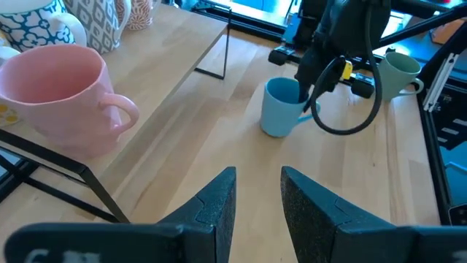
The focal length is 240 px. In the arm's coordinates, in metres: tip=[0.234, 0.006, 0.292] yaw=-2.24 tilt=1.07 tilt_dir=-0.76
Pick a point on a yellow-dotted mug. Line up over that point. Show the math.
Yellow-dotted mug: at (9, 116)
Going straight down, the gripper lands: below the image
Error right in the image ≈ -0.257 m
Error up in the image ≈ 0.137 m
Image right, in the arm's axes = (cos(yaw), sin(yaw)) = (cos(-2.24), sin(-2.24)) = (-0.620, -0.784)
Image up, in the arm's axes = (-sin(yaw), cos(yaw)) = (0.784, -0.620)
Move = error right × image right + error up × image up = -0.257 × (-0.620, -0.784) + 0.137 × (0.784, -0.620) = (0.267, 0.117) m
Goal = tip + move = (0.234, 0.006) + (0.267, 0.117) = (0.501, 0.123) m
Distance to move = √(0.267² + 0.117²) = 0.292 m
Lined up before moving (within 0.02 m)? 0.292 ≥ 0.02, so no
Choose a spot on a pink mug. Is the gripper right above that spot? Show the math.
Pink mug: at (57, 90)
Going straight down, the gripper lands: below the image
Error right in the image ≈ -0.188 m
Error up in the image ≈ 0.141 m
Image right, in the arm's axes = (cos(yaw), sin(yaw)) = (cos(-2.24), sin(-2.24)) = (-0.620, -0.784)
Image up, in the arm's axes = (-sin(yaw), cos(yaw)) = (0.784, -0.620)
Move = error right × image right + error up × image up = -0.188 × (-0.620, -0.784) + 0.141 × (0.784, -0.620) = (0.227, 0.060) m
Goal = tip + move = (0.234, 0.006) + (0.227, 0.060) = (0.461, 0.066) m
Distance to move = √(0.227² + 0.060²) = 0.235 m
Lined up (within 0.02 m)? 0.235 ≥ 0.02, so no
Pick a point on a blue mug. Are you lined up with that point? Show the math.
Blue mug: at (282, 109)
Going straight down, the gripper lands: below the image
Error right in the image ≈ 0.108 m
Error up in the image ≈ 0.265 m
Image right, in the arm's axes = (cos(yaw), sin(yaw)) = (cos(-2.24), sin(-2.24)) = (-0.620, -0.784)
Image up, in the arm's axes = (-sin(yaw), cos(yaw)) = (0.784, -0.620)
Move = error right × image right + error up × image up = 0.108 × (-0.620, -0.784) + 0.265 × (0.784, -0.620) = (0.141, -0.249) m
Goal = tip + move = (0.234, 0.006) + (0.141, -0.249) = (0.375, -0.243) m
Distance to move = √(0.141² + (-0.249)²) = 0.286 m
Lined up (within 0.02 m)? 0.286 ≥ 0.02, so no
